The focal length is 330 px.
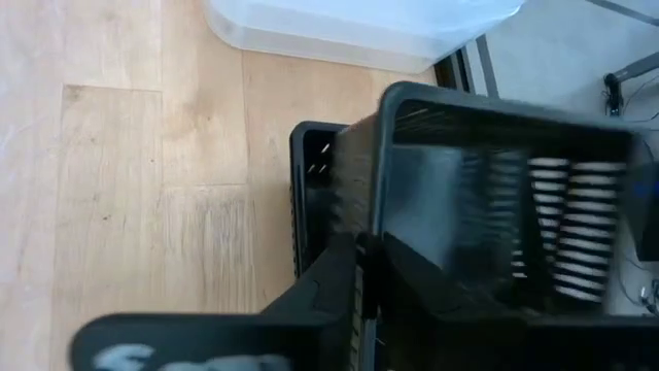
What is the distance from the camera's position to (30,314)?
14.6 cm

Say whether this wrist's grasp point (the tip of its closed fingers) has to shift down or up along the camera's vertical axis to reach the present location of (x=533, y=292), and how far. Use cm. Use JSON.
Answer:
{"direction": "down", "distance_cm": 3.7}

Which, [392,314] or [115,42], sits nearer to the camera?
[392,314]

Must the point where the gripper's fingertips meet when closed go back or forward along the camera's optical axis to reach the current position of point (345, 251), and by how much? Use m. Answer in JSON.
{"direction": "back", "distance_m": 0.022}

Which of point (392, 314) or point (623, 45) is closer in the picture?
point (392, 314)

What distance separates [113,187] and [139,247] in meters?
0.034

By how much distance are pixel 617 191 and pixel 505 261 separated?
0.060 metres

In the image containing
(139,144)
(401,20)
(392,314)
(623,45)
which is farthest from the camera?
(623,45)

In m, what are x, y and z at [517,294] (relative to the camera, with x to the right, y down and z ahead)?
(0.102, 0.058, 0.182)

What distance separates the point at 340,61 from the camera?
0.770ft

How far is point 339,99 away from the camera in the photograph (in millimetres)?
232

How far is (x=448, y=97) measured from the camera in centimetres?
10.4

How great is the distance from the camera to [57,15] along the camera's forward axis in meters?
0.177

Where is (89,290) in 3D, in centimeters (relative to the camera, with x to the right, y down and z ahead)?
(-11.3, 4.8, 15.5)

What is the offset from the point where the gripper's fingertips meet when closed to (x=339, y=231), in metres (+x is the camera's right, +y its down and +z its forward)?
(-0.007, -0.002, 0.018)

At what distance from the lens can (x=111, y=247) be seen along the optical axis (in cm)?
16.2

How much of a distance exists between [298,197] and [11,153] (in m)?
0.138

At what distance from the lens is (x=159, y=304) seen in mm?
165

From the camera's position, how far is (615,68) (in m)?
1.988

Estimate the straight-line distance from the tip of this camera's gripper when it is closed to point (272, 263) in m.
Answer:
0.095

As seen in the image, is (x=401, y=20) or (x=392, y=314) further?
(x=401, y=20)

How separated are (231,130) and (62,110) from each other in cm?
8.3

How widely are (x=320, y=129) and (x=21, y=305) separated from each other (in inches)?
5.99

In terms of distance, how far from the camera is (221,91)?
20.2 cm

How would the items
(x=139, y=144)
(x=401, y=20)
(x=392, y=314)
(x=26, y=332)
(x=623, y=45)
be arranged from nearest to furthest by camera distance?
(x=392, y=314), (x=26, y=332), (x=139, y=144), (x=401, y=20), (x=623, y=45)

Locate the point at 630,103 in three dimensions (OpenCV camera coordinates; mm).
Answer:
(1768, -500, 1957)

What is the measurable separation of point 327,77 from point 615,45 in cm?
265.2
